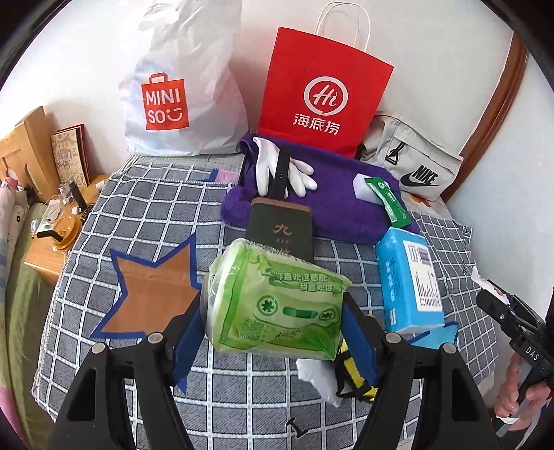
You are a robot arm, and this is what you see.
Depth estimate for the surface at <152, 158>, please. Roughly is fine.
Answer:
35 cm.
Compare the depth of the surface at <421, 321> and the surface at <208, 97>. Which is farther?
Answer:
The surface at <208, 97>.
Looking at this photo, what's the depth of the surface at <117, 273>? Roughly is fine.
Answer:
22 cm.
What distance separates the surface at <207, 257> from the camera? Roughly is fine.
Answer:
26 cm.
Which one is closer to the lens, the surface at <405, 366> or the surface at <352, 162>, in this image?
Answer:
The surface at <405, 366>.
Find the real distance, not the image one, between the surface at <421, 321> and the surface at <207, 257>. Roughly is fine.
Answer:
30 cm.
